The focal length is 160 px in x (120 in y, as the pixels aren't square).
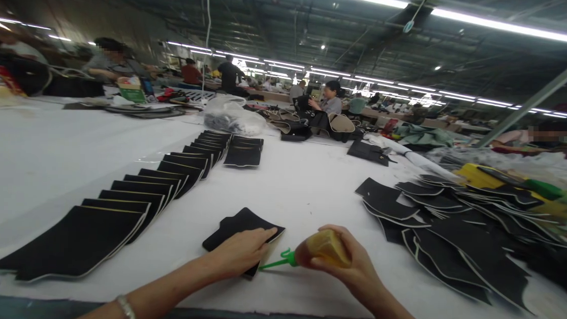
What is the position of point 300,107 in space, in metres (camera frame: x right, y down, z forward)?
(0.212, -0.852, 1.954)

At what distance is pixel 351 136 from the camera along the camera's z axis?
1190 mm

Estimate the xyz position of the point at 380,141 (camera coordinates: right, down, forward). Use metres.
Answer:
(0.736, -0.178, 1.180)

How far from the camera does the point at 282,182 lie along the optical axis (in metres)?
0.525

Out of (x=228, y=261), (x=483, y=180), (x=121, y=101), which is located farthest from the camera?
(x=121, y=101)

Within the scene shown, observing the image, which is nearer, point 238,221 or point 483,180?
point 238,221

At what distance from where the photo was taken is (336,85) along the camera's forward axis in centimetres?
181.7

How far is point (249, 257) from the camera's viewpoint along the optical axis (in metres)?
0.235

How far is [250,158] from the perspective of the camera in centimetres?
61.2

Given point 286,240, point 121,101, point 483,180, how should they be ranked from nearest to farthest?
point 286,240
point 483,180
point 121,101

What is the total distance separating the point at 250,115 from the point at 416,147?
119.9 centimetres

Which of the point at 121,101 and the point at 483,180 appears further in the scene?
the point at 121,101

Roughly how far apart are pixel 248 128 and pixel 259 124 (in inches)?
2.62

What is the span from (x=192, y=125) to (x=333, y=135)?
0.890 m

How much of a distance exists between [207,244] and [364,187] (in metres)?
0.519

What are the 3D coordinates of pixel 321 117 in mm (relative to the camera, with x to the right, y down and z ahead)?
(240, -355, 1003)

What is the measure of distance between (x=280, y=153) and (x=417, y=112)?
608.4 centimetres

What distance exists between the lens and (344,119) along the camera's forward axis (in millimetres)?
1061

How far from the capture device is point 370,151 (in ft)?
2.956

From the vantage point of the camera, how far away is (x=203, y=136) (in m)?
0.682

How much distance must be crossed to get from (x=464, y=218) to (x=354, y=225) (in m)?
0.349

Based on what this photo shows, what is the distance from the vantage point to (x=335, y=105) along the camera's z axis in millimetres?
1918

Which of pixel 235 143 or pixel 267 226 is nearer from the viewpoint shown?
pixel 267 226
